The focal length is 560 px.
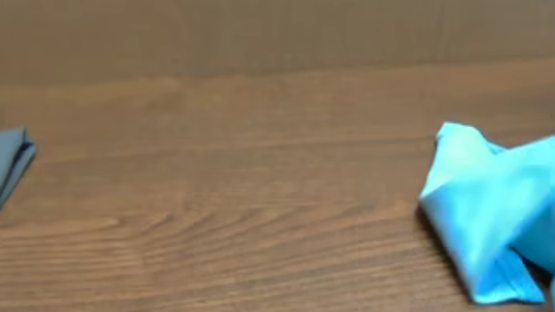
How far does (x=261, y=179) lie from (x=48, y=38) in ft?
0.98

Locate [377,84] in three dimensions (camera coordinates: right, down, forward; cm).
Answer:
(10.2, -7.3, 57.4)

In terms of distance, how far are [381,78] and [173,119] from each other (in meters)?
0.22

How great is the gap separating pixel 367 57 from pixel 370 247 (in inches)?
11.81

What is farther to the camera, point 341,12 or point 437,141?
point 341,12

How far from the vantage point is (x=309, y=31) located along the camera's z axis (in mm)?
588

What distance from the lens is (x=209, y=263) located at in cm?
35.4

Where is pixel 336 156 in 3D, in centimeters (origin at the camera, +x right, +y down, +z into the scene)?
(4.8, 0.1, 45.9)

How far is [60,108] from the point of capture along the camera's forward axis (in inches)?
21.45

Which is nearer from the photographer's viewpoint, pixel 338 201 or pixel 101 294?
pixel 101 294

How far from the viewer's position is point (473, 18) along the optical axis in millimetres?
597

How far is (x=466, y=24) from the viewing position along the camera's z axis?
599 mm

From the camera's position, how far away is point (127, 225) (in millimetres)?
387

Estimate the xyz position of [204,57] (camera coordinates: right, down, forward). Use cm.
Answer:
(-7.9, -10.6, 59.4)

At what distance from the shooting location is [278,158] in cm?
45.8

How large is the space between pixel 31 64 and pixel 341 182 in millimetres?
370

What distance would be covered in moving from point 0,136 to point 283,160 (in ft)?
0.75

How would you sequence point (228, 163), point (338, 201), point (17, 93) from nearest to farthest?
point (338, 201) → point (228, 163) → point (17, 93)

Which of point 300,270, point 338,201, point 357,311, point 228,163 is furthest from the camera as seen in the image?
point 228,163

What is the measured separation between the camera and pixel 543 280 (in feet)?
1.10

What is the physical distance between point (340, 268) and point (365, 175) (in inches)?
4.23

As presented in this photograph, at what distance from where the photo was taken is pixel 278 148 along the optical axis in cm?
47.1

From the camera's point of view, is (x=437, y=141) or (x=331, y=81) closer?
(x=437, y=141)
